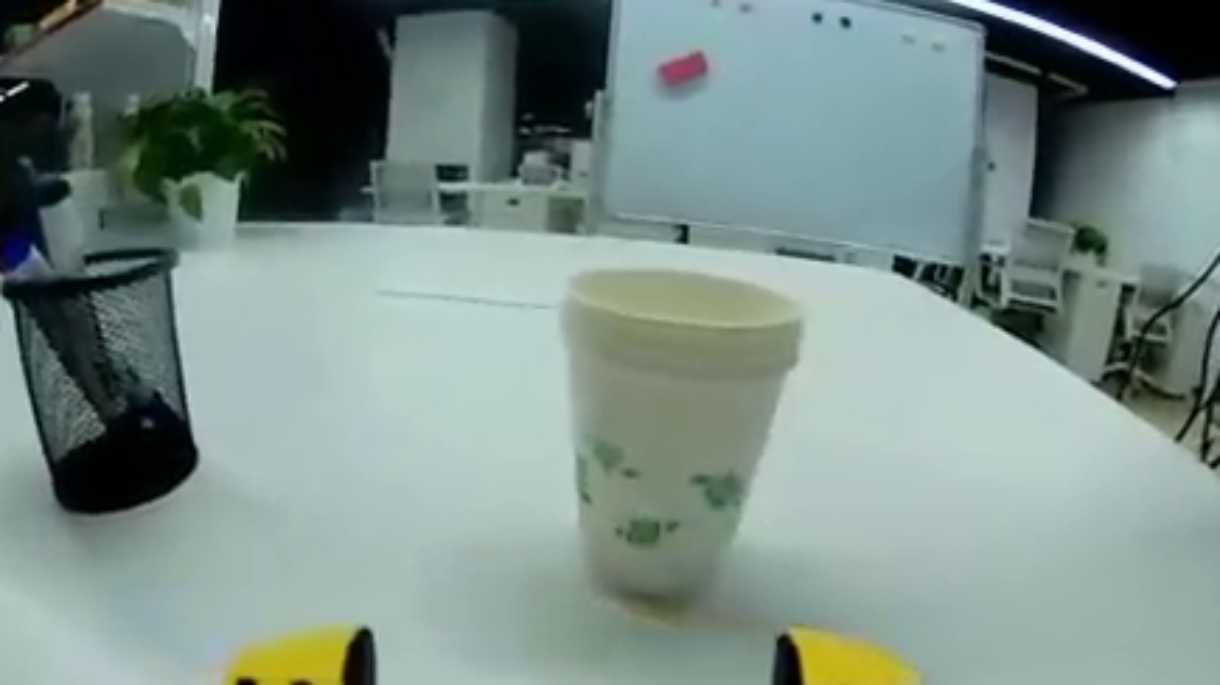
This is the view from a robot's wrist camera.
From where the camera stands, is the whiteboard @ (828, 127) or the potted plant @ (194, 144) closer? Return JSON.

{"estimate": "potted plant"}

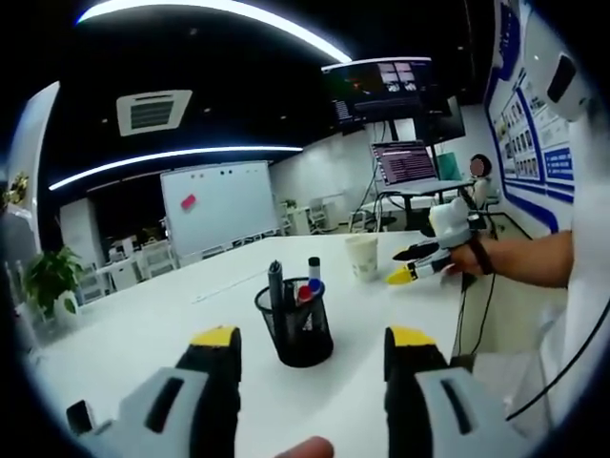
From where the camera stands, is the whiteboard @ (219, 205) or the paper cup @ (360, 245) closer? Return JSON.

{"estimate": "paper cup"}

